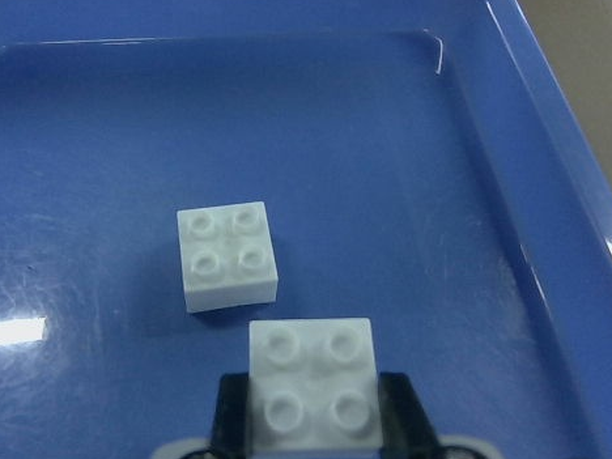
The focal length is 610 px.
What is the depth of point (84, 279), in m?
0.225
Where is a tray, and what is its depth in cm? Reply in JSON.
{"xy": [369, 94], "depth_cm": 28.4}
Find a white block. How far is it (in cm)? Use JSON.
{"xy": [228, 256], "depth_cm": 21.1}
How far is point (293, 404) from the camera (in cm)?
14.9
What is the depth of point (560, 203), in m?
0.225
